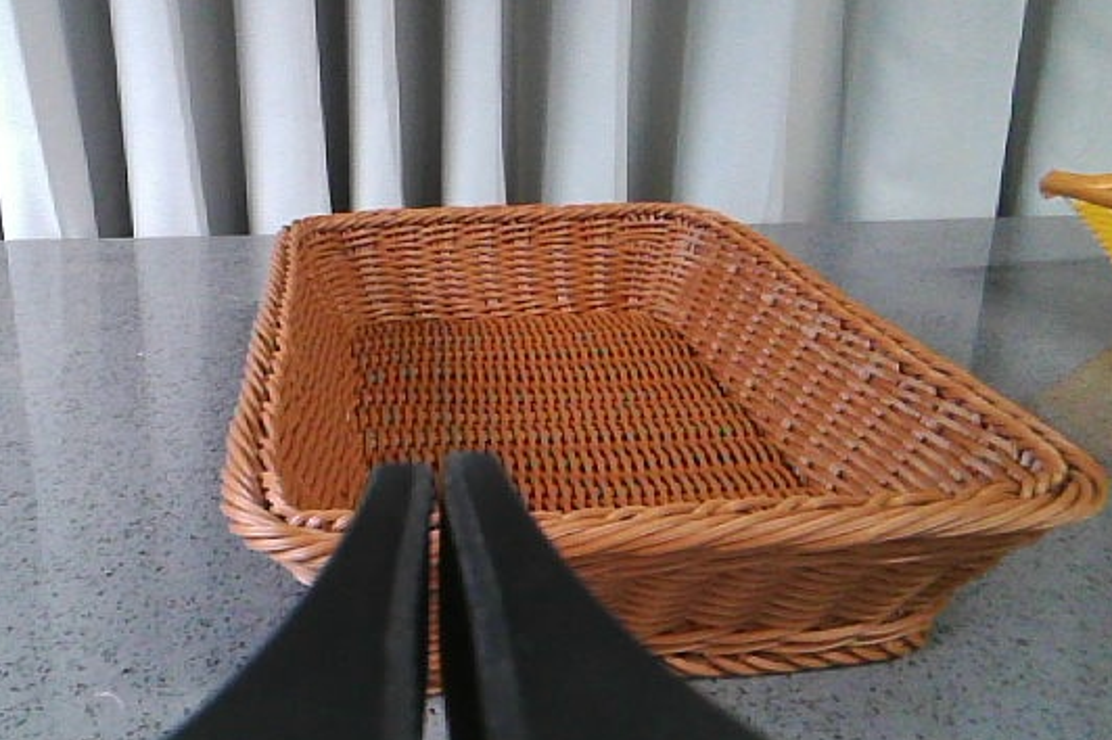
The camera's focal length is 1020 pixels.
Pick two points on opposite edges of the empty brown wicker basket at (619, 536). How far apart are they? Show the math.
Physical size ~ 25.9 cm
Edge pixels: (254, 335), (1055, 528)
Apparent size = sqrt((1055 - 254)**2 + (528 - 335)**2) = 824 px
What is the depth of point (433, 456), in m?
0.41
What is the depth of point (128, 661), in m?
0.31
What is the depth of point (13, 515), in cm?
38.4
